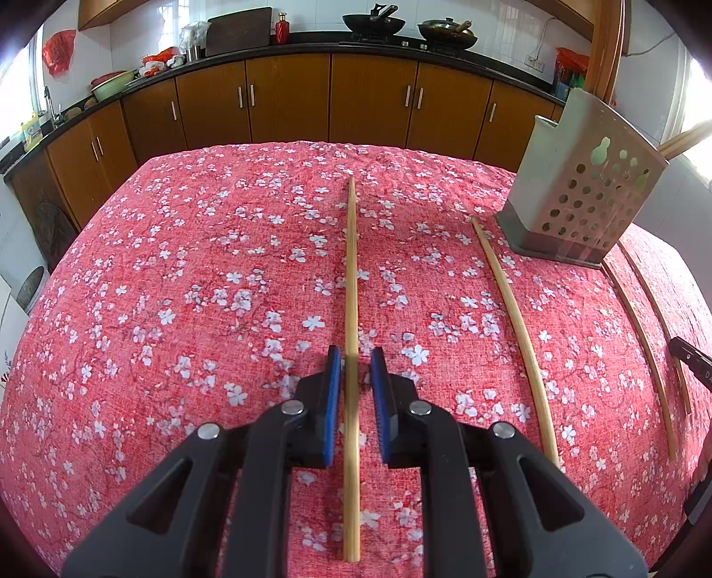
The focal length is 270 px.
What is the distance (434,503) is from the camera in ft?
0.13

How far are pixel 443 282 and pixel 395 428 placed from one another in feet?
0.39

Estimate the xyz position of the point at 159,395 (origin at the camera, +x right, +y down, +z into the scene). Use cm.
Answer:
(-10.0, 5.4, 10.6)

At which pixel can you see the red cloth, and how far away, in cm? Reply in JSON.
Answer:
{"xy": [200, 289], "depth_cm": 15.0}

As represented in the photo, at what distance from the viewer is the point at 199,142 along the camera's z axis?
1.09 meters

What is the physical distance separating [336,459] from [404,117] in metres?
1.35

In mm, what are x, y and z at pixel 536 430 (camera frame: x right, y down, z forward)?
(97, 75, 108)

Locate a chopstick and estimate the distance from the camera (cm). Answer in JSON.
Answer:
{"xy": [352, 284], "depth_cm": 15.8}

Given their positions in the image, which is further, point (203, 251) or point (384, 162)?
point (384, 162)

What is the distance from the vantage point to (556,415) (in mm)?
113

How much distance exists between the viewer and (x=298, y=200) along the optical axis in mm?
214

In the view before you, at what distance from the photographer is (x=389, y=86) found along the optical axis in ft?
3.16

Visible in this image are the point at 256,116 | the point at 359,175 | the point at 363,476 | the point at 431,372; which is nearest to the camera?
the point at 363,476

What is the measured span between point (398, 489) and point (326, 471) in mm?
32

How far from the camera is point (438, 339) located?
142mm

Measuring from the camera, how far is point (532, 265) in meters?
0.19

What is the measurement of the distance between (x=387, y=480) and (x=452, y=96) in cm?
140.3

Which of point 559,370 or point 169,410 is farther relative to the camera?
point 559,370

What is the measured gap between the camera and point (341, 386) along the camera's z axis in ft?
0.40
